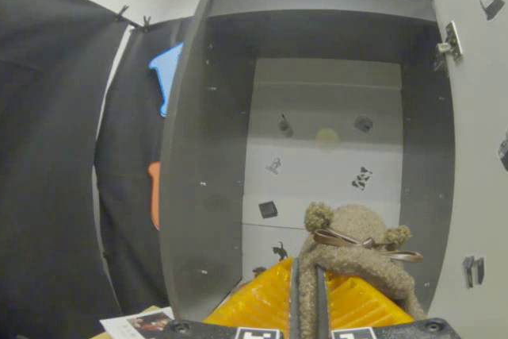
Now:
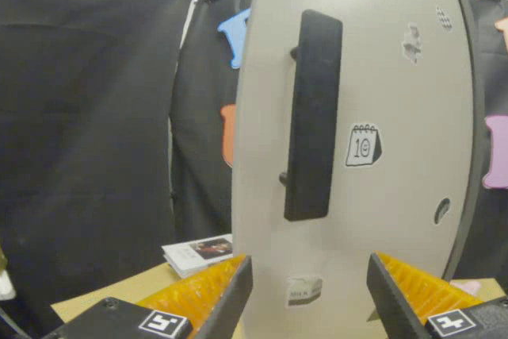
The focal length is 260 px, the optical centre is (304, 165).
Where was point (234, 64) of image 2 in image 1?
[163, 111]
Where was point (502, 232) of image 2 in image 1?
hidden
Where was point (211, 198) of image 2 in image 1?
[143, 261]
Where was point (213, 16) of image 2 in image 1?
[147, 48]
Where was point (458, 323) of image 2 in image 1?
on the gripper
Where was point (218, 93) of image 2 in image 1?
[146, 145]
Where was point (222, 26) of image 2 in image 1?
[154, 62]
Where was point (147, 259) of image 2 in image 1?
[91, 321]
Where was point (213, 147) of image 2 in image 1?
[140, 207]
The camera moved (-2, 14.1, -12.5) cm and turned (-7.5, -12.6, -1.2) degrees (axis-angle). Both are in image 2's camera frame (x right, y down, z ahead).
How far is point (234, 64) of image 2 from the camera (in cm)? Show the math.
In image 1: (163, 111)
Lens distortion: too large to triangulate
Estimated depth ≈ 102.6 cm
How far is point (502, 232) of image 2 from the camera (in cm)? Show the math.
In image 1: hidden, so can't triangulate
Estimated depth ≈ 79.3 cm
